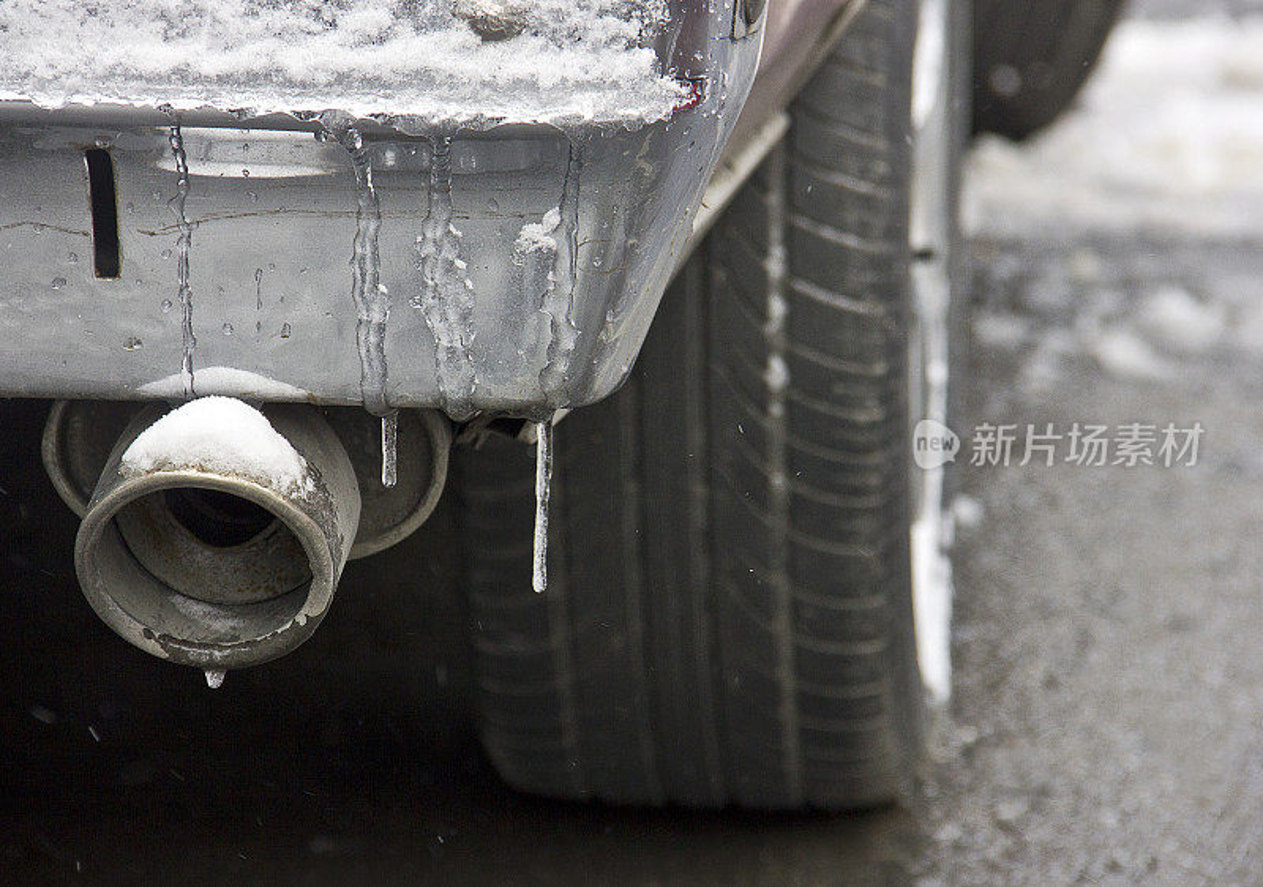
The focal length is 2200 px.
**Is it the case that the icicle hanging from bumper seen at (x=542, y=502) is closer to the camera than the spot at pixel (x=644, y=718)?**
Yes

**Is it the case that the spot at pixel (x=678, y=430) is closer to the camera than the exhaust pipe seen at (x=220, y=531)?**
No

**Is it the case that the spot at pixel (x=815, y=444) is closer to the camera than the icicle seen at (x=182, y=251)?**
No

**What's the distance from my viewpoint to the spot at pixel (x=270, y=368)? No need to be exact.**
33 inches

